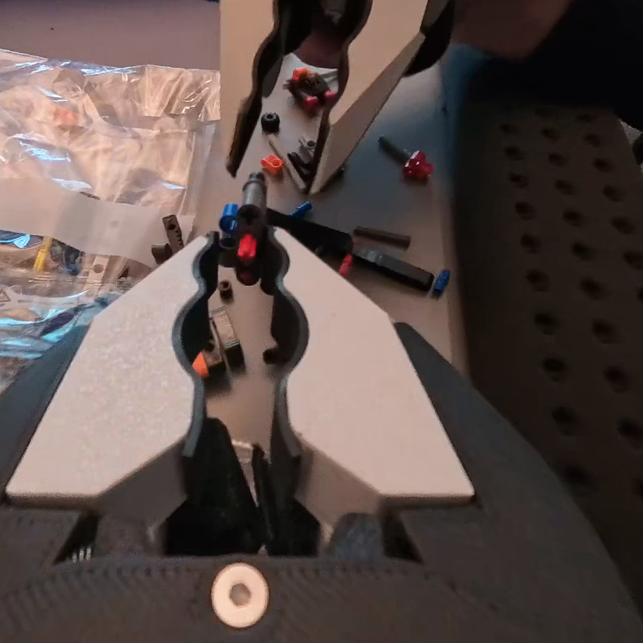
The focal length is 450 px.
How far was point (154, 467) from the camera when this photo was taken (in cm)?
6.6

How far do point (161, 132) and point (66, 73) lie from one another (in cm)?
8.1

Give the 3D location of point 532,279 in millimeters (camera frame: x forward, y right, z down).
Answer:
(233, 96, -22)

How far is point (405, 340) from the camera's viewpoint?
0.095 m

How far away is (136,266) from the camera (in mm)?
232

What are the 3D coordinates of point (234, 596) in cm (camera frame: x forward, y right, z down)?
(5.4, -1.1, 3.1)

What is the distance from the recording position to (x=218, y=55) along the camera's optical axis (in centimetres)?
33.9

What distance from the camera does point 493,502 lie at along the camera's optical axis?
2.75 inches

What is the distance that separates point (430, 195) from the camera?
11.00 inches

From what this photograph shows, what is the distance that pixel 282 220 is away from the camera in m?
0.247

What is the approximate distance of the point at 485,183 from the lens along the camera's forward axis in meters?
0.258

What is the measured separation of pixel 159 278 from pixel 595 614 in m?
0.092

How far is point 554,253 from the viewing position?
23.7 centimetres

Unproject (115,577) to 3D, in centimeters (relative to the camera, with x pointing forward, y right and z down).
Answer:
(5.0, -2.3, 2.8)
